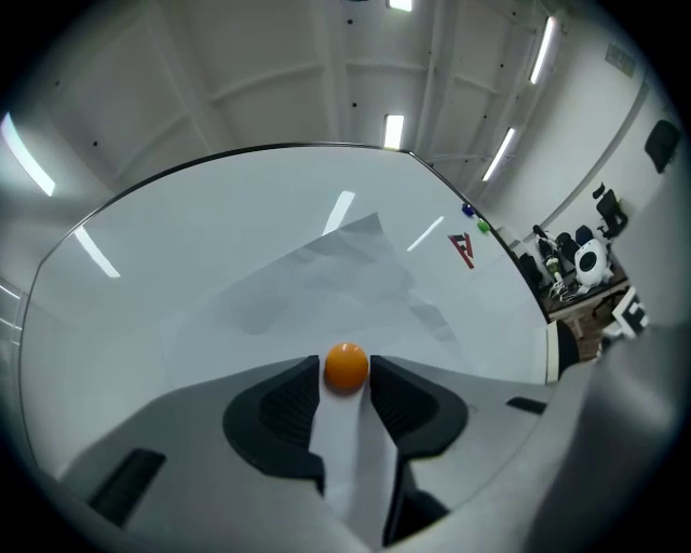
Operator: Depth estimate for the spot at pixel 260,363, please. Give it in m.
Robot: 0.098 metres
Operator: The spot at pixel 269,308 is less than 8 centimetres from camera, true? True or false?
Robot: false
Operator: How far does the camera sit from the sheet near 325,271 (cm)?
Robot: 14.4 centimetres
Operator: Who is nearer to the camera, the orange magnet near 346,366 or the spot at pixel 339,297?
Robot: the orange magnet near 346,366
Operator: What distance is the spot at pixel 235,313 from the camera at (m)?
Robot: 0.110 metres
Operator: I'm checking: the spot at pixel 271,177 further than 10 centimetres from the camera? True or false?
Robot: true
